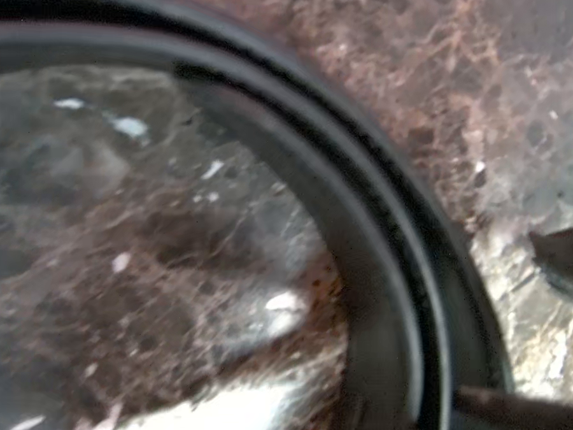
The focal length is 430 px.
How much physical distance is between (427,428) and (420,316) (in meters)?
0.026

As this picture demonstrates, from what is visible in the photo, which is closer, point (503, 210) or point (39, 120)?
point (39, 120)

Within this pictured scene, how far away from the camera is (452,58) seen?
112mm

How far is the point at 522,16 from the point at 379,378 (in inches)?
3.86

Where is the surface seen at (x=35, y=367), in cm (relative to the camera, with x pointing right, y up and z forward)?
(-5.8, -3.3, 10.1)

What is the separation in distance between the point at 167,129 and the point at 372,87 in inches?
2.01

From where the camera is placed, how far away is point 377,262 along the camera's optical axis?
9.9 centimetres

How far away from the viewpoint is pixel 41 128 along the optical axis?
0.302 ft

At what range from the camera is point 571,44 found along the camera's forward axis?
120 mm

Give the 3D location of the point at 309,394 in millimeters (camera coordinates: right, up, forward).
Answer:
(6, -47, 120)

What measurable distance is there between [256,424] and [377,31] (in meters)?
0.102

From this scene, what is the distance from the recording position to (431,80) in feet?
0.367

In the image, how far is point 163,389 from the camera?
109 millimetres

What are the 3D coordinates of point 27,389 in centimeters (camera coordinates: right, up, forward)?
(-6.0, -3.8, 10.1)

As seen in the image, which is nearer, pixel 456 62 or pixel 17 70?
pixel 17 70

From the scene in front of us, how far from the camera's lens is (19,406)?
0.101 meters

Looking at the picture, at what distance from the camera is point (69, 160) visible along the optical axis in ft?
0.310

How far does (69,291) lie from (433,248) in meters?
0.084

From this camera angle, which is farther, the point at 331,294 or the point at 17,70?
the point at 331,294

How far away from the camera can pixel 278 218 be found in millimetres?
108

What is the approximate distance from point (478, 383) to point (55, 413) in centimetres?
10.2
